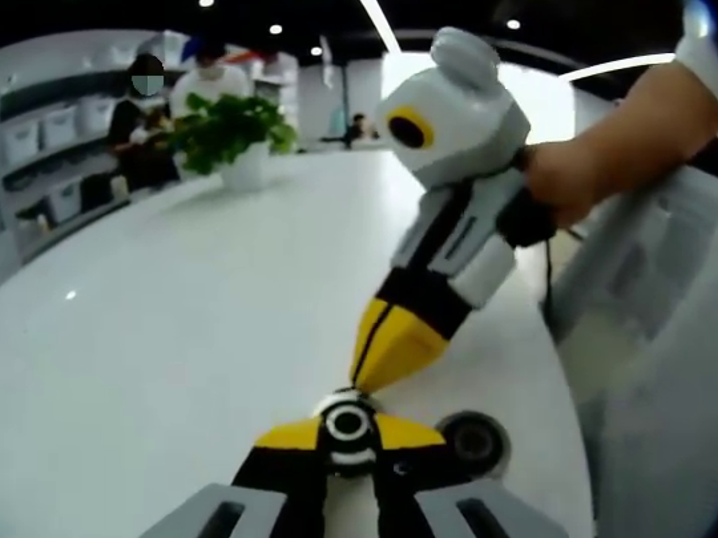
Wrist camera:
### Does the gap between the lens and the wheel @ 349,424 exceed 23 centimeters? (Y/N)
N.

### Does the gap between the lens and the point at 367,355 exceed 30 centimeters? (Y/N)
N.

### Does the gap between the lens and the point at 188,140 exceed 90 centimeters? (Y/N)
N.

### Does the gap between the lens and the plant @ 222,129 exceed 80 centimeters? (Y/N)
N.

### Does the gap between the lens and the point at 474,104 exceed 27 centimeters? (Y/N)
N.

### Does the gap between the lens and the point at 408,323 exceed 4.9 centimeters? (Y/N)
Y.

